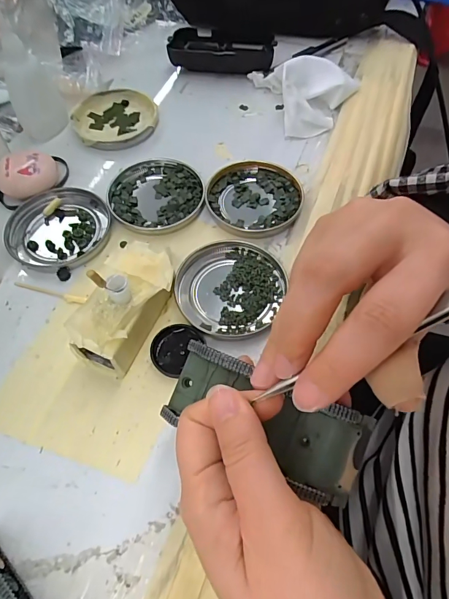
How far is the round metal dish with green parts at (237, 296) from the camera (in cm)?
28.0
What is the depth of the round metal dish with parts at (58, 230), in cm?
31.0
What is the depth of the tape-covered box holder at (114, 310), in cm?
25.3
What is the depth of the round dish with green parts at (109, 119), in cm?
37.6
